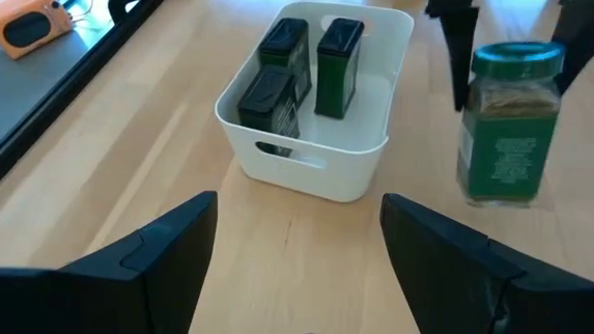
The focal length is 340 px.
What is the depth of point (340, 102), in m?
0.332
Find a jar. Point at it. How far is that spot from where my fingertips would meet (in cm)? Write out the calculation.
Where the fingertips would meet: at (296, 209), depth: about 11.0 cm
Jar: at (509, 131), depth: about 20.4 cm
Ahead = object depth - fingertip depth = 20.4 - 11.0 = 9.4 cm
Right of the fingertips: about 14.0 cm
Down from the fingertips: about -3.1 cm
Total distance = sqrt(ahead^2 + right^2 + down^2) = sqrt(9.4^2 + 14.0^2 + (-3.1)^2) = 17.1 cm
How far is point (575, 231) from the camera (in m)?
0.259
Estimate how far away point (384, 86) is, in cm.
38.0
